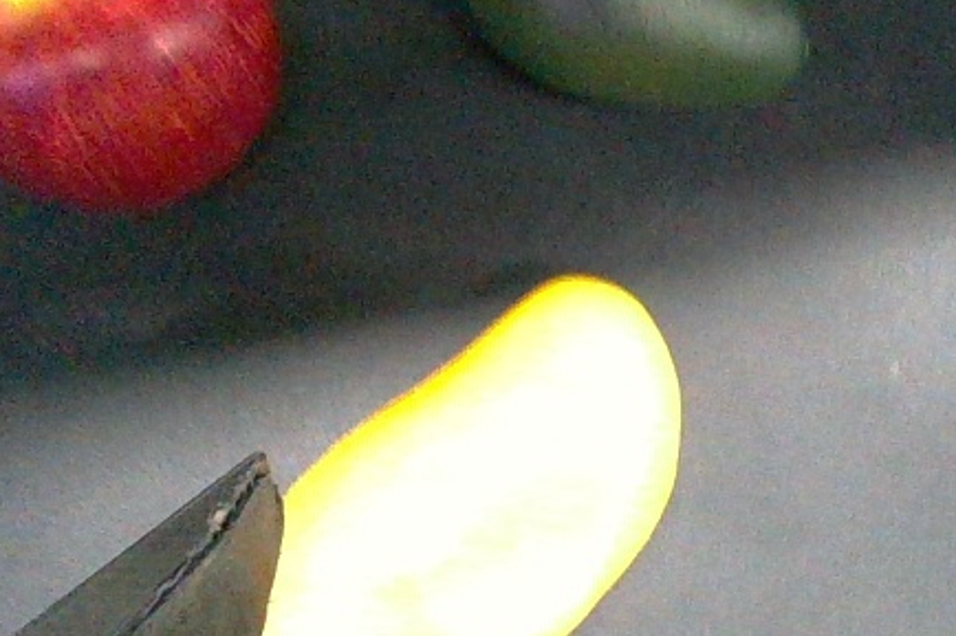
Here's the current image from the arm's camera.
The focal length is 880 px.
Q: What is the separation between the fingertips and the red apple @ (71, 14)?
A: Estimated at 0.126 m.
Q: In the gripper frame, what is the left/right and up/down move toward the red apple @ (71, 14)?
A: Move 0.092 m to the left and 0.034 m up.
